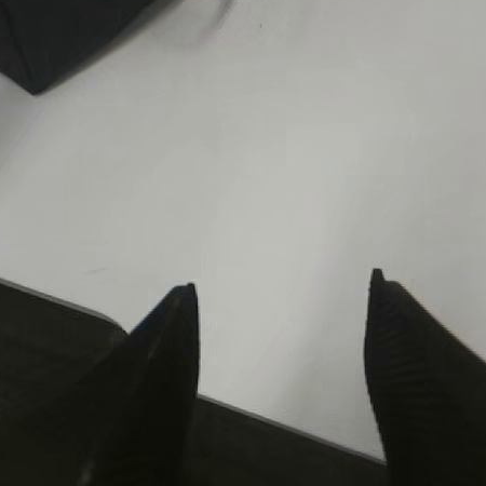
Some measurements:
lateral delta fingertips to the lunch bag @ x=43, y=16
Best guess: 0.164 metres left.
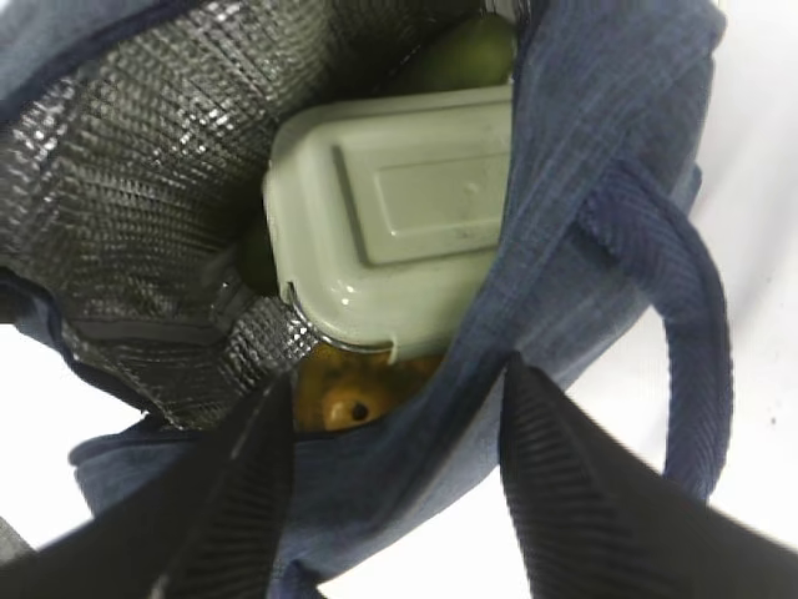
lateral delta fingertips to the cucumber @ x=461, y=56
Best guess: 0.032 metres right.
